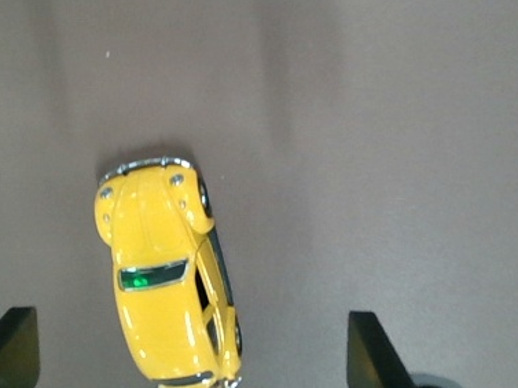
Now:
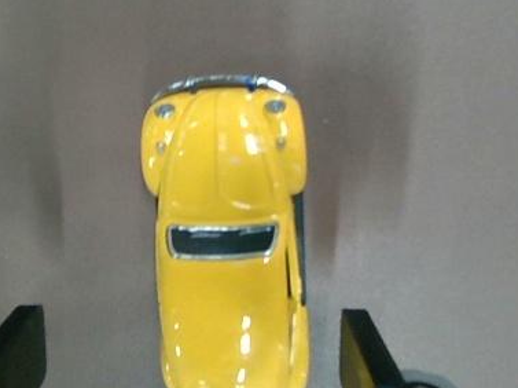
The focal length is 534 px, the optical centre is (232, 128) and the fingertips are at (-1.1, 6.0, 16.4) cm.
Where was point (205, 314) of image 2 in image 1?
[151, 326]
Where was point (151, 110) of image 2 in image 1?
[98, 193]
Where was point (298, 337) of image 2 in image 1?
[224, 330]
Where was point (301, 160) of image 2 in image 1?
[201, 212]
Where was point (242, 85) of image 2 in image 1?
[157, 165]
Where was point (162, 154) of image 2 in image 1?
[108, 222]
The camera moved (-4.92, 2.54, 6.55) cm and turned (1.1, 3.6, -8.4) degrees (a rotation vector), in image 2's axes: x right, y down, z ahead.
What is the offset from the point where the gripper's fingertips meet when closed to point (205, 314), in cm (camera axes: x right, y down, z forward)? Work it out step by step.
Same point in image 1: (151, 326)
Lens distortion: small
Without the rotation = (151, 326) rotated by (-1.1, -3.6, 8.4) degrees = (86, 324)
Parallax in x = 86 − 205 = -119 px
Pixels from centre = 86 − 232 = -146 px
Depth = (focal length × move right − pixels from centre × move ahead) ÷ parallax = (534 × (-4.92) − (-146) × 6.55) ÷ (-119) = (-2627.28 − (-956.3)) ÷ (-119) = -1670.98 ÷ (-119) = 14.0 cm
Right of the camera = (x − centre x) × depth ÷ focal length = (205 − 232) × 14.0 ÷ 534 = -0.7 cm
Down from the camera = (y − centre y) × depth ÷ focal length = (314 − 128) × 14.0 ÷ 534 = 4.9 cm
Offset = (right, down, depth) − fingertips = (-0.7, 4.9, 14.0) − (-1.1, 6.0, 16.4) = (0.4, -1.1, -2.4) cm
Between the fingers? maybe
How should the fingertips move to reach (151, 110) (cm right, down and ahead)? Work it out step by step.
Same point in image 1: (98, 193)
Lens distortion: small
Without the rotation = (98, 193) rotated by (-1.1, -3.6, 8.4) degrees = (52, 181)
Parallax in x = 52 − 151 = -99 px
Pixels from centre = 52 − 232 = -180 px
Depth = (focal length × move right − pixels from centre × move ahead) ÷ parallax = (534 × (-4.92) − (-180) × 6.55) ÷ (-99) = (-2627.28 − (-1179)) ÷ (-99) = -1448.28 ÷ (-99) = 14.6 cm
Right of the camera = (x − centre x) × depth ÷ focal length = (151 − 232) × 14.6 ÷ 534 = -2.2 cm
Down from the camera = (y − centre y) × depth ÷ focal length = (110 − 128) × 14.6 ÷ 534 = -0.5 cm
Offset = (right, down, depth) − fingertips = (-2.2, -0.5, 14.6) − (-1.1, 6.0, 16.4) = (-1.1, -6.5, -1.8) cm
Between the fingers? no
